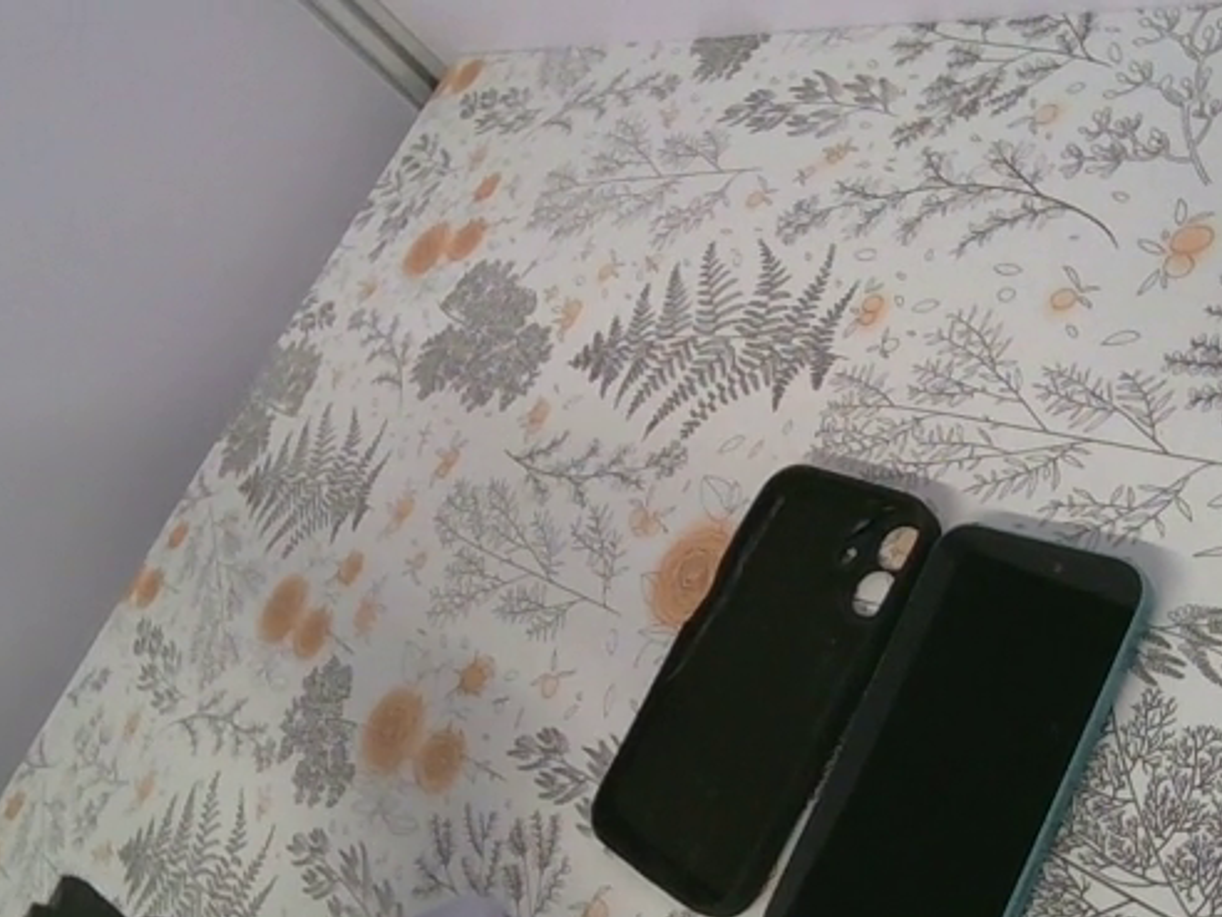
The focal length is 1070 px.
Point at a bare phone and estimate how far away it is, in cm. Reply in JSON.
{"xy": [954, 776], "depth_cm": 30.6}
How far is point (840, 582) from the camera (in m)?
0.363
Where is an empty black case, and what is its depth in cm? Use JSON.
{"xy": [766, 689], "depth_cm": 36.3}
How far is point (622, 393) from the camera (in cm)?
48.3
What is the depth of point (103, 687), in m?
0.682
